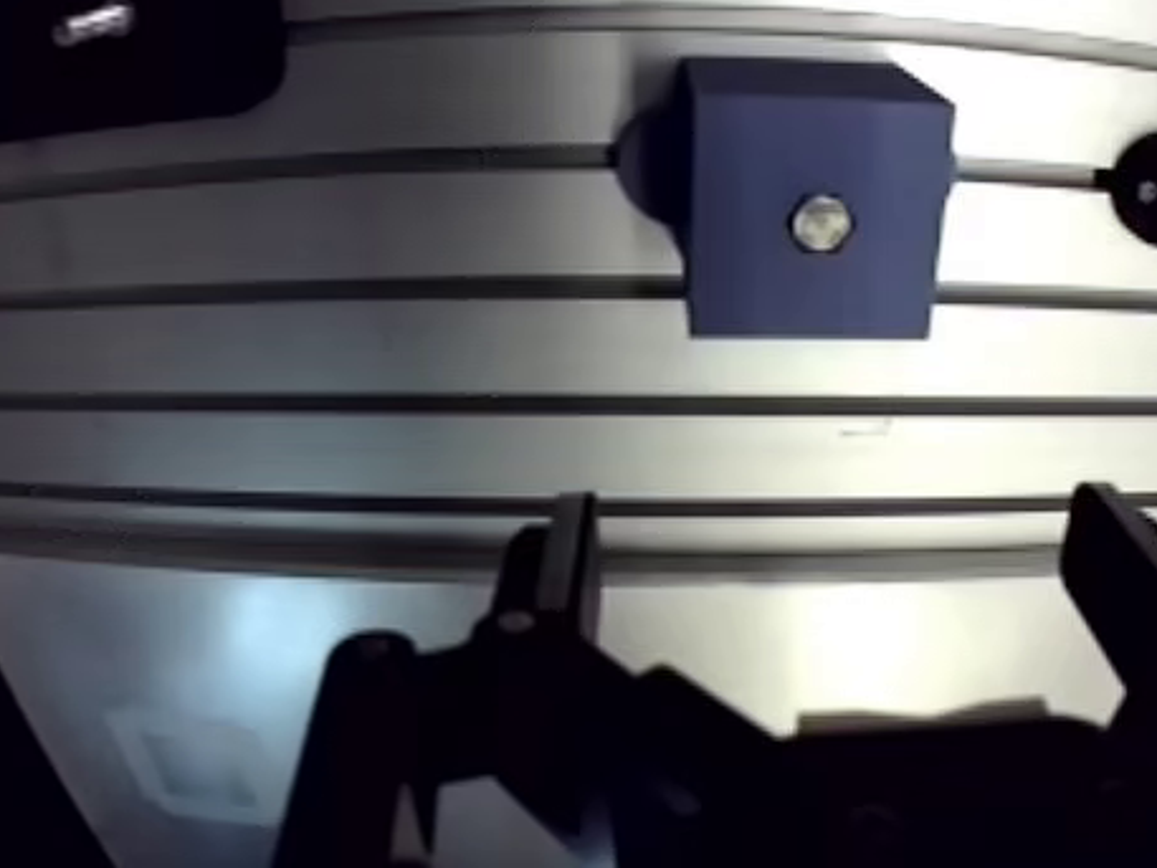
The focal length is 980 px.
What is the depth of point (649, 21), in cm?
31.5
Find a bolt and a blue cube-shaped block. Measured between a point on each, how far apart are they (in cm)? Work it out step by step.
Bolt: at (821, 226), depth ≈ 27.3 cm
Blue cube-shaped block: at (816, 132), depth ≈ 26.1 cm
Difference in the image plane ≈ 2.5 cm
Depth difference = 27.3 − 26.1 = 1.2 cm
Distance = √(difference in the image plane² + depth difference²) = √(2.5² + 1.2²) = 2.8 cm
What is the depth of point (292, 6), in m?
0.302
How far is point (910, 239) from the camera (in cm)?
27.7
